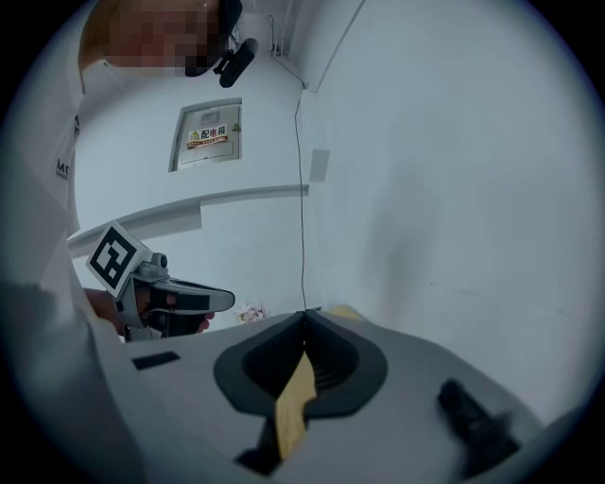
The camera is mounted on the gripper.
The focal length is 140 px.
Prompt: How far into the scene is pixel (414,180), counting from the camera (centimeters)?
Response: 32.8 centimeters

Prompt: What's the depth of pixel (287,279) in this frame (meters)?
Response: 0.876 meters

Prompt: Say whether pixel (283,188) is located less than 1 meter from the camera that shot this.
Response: yes

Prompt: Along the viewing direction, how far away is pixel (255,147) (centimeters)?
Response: 77.2 centimeters

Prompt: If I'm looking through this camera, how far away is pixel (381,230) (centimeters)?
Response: 49.3 centimeters

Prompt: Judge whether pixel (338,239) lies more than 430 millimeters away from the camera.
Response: yes

